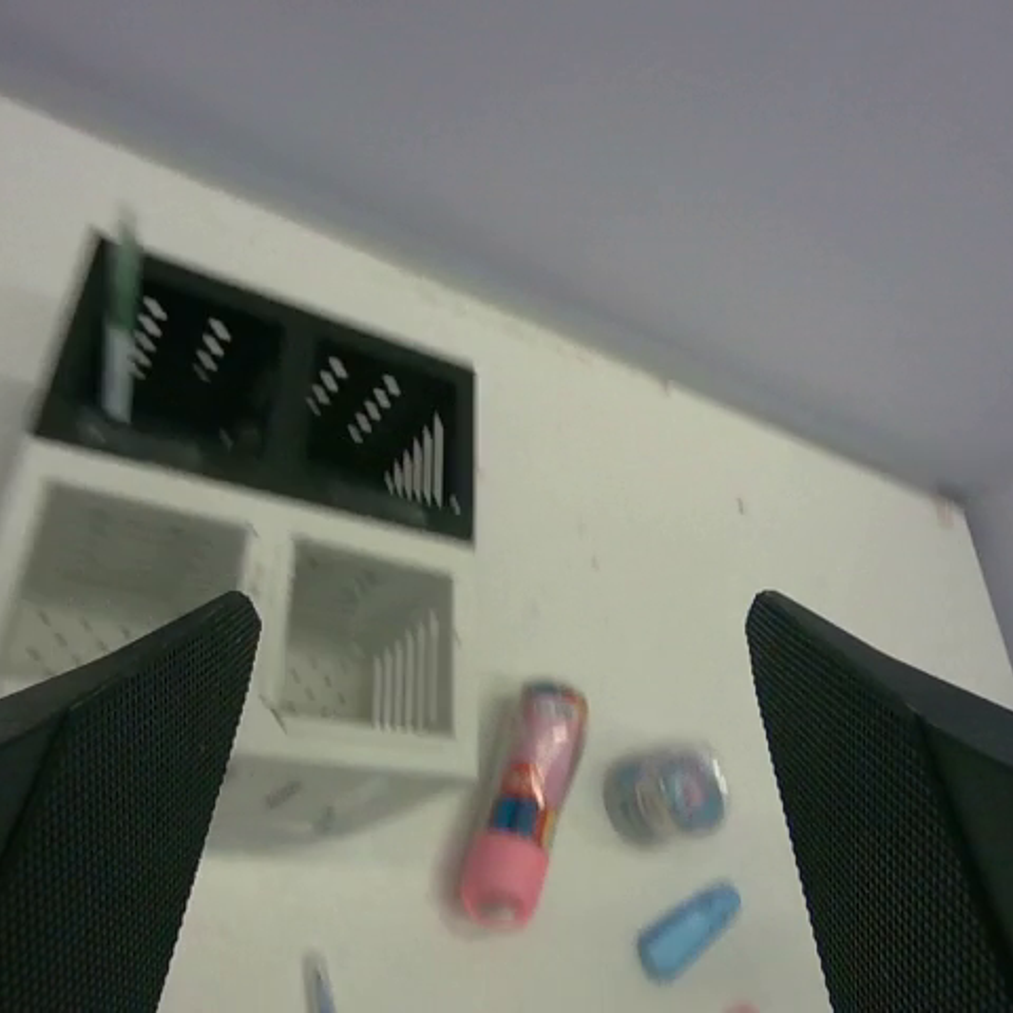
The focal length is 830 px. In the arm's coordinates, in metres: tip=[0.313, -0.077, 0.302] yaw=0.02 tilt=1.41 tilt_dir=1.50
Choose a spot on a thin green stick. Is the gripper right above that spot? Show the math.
Thin green stick: pixel (117, 332)
Where the gripper would land: (172, 868)
Gap right in the picture ≈ -0.084 m
Gap up in the picture ≈ 0.195 m
Picture right, in the arm's axes = (cos(yaw), sin(yaw)) = (cos(0.02), sin(0.02)) = (1.000, 0.020)
Picture up, in the arm's axes = (-sin(yaw), cos(yaw)) = (-0.020, 1.000)
Move = gap right × picture right + gap up × picture up = -0.084 × (1.000, 0.020) + 0.195 × (-0.020, 1.000) = (-0.088, 0.193) m
New position = tip + move = (0.313, -0.077) + (-0.088, 0.193) = (0.225, 0.116) m
Distance to move = √((-0.088)² + 0.193²) = 0.212 m
Lined up (within 0.02 m)? 0.212 ≥ 0.02, so no
